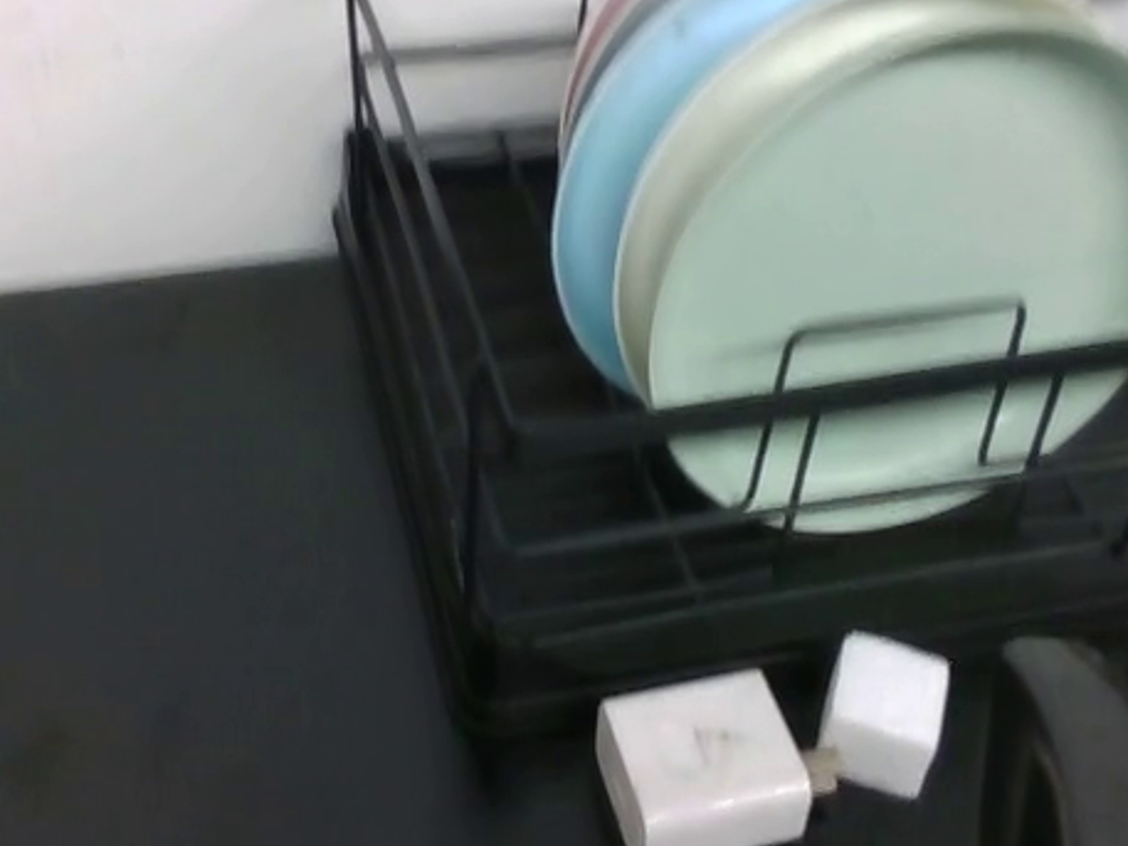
Exceeds 8 cm in width: the white cube near [884, 714]?
No.
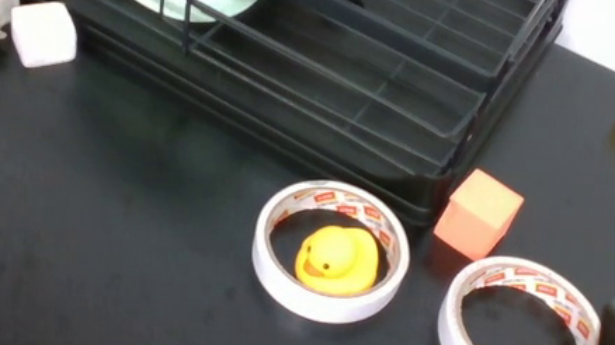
Exceeds 3 cm in width: the yellow duck near [339, 257]?
Yes.
